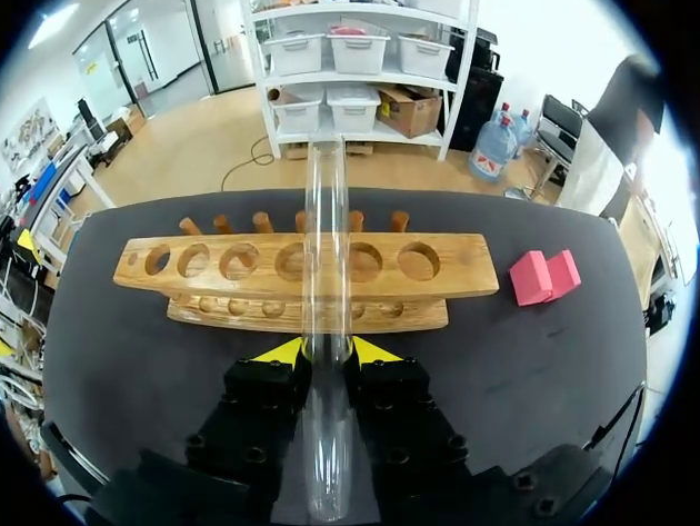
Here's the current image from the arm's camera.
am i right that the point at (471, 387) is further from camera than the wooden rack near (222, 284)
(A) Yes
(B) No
A
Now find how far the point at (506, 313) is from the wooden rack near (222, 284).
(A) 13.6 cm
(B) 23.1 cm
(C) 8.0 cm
B
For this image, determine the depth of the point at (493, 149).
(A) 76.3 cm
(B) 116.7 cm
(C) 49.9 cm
B
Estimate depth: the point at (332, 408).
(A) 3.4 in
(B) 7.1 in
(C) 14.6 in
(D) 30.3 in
A
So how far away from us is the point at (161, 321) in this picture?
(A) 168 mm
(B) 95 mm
A
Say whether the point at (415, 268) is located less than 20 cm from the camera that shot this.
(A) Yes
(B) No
A
